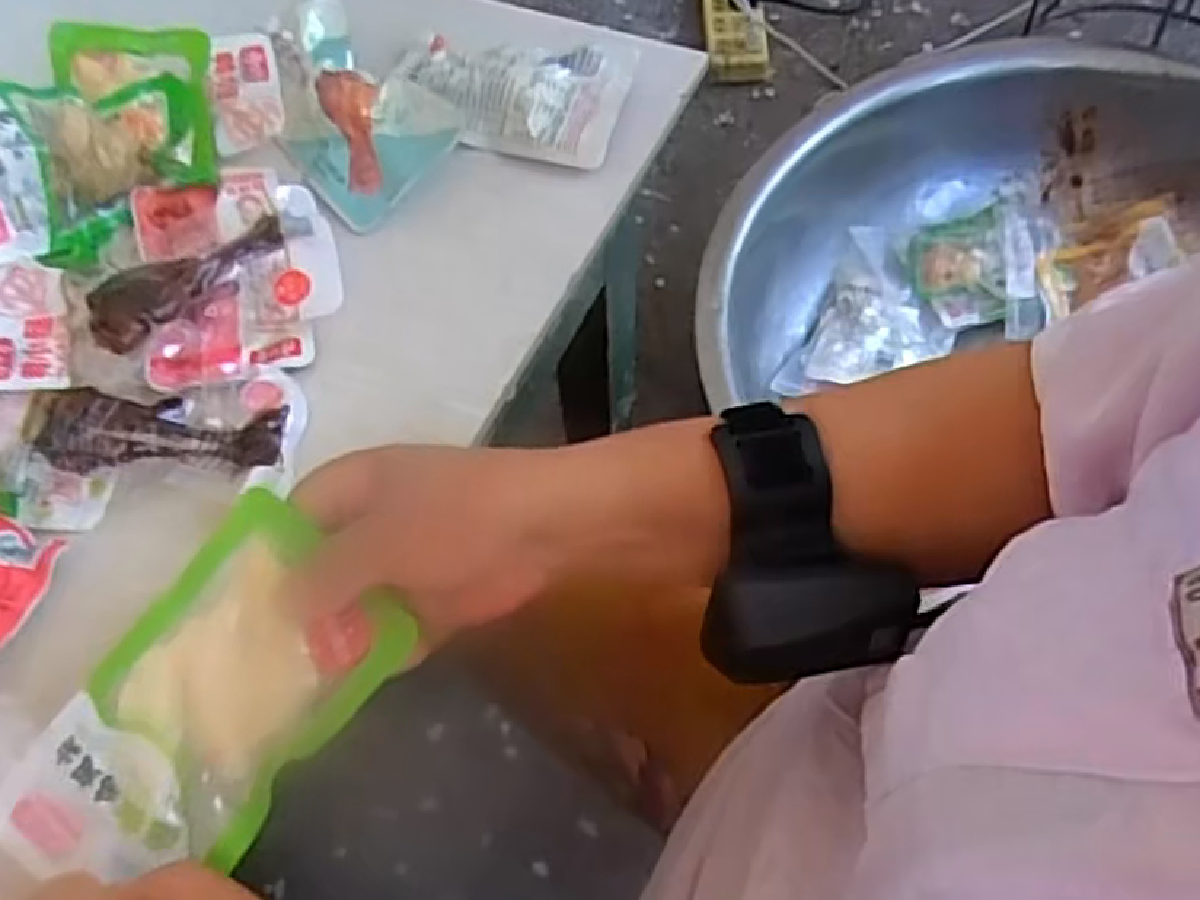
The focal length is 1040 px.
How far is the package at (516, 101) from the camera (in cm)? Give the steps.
Edge pixels: (392, 74), (622, 111)
True size ~ 12.6 cm
Size in the image = sqrt((622 - 392)**2 + (111 - 74)**2) = 233 px
Depth = focal length * true size / size in the image = 1040 * 12.6 / 233 = 56.2 cm
